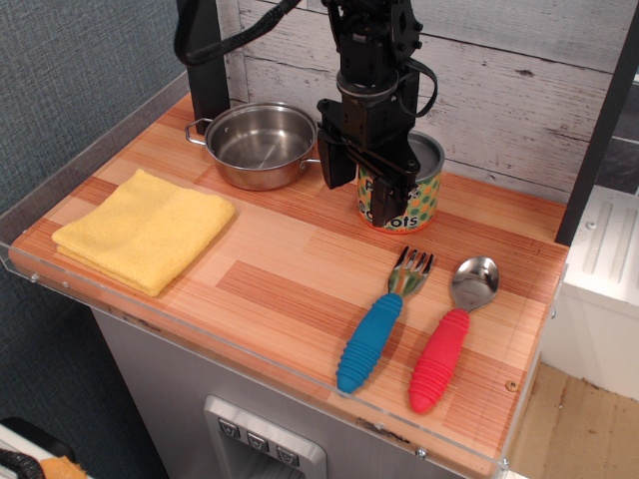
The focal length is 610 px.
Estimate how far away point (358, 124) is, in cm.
40.2
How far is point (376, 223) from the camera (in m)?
0.444
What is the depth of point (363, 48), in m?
0.362
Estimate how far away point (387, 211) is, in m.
0.424
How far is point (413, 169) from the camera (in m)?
0.394
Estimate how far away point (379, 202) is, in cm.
42.3
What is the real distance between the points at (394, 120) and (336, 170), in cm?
7.5
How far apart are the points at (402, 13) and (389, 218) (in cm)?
15.2
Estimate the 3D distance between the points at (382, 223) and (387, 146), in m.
0.058
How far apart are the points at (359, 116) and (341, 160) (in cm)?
7.3
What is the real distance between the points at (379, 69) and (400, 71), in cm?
3.1
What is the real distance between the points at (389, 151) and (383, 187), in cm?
2.4
